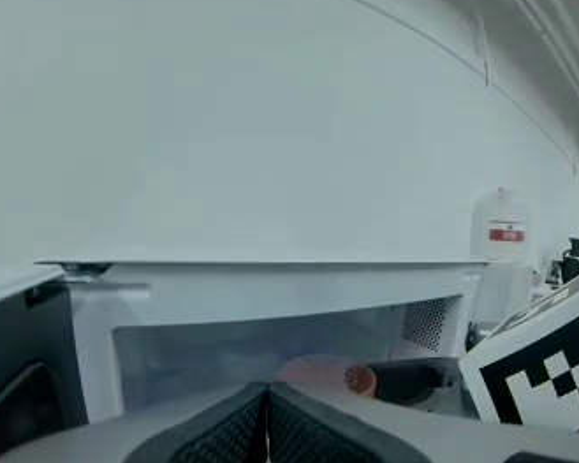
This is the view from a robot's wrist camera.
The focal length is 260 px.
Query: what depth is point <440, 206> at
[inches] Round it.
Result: roughly 47 inches
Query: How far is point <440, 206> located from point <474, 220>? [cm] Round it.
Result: roughly 30 centimeters
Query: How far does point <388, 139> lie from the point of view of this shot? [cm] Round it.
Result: roughly 105 centimeters
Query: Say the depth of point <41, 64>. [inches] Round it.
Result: roughly 21 inches
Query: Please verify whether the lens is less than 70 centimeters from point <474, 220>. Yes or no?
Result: no
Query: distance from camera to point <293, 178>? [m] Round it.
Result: roughly 0.88 meters
